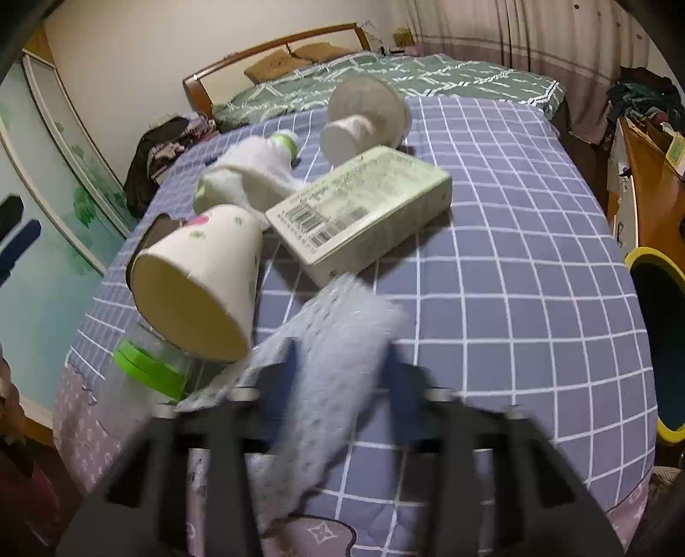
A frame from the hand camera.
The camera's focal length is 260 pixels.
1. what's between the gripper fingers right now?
a white, textured tissue or cloth
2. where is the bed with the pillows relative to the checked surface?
The bed is behind the checked surface, at the back of the room.
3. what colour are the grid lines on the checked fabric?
white
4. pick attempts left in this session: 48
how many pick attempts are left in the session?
48 pick attempts
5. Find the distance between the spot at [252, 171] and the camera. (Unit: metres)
0.189
